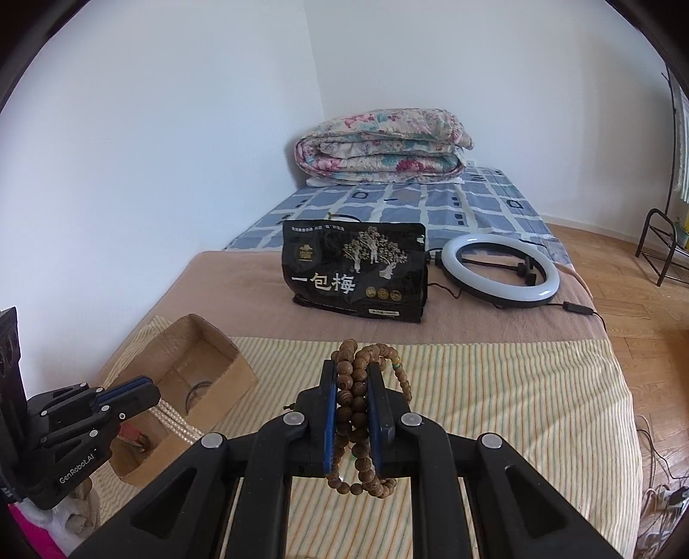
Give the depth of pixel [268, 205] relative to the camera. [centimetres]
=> 99 cm
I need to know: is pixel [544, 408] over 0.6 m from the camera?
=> nope
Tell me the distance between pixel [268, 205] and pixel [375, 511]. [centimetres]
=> 104 cm
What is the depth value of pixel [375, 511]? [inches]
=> 8 in
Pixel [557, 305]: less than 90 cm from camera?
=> yep
